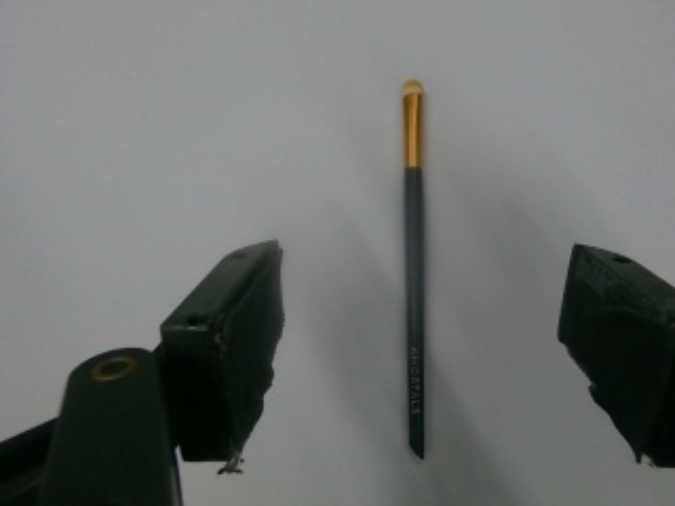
### Distance of the spot at pixel x=673, y=441 from the lens in centimetres?
The camera is 7 centimeters from the spot at pixel x=673, y=441.

### i need the depth for the brush at pixel x=414, y=190
Use centimetres.
That's 18 centimeters.

### distance the brush at pixel x=414, y=190 and the spot at pixel x=336, y=391
Use centimetres.
It comes to 8 centimeters.

### From where this photo was taken, how far away is the spot at pixel x=336, y=391 in centimetres?
17 centimeters or so.

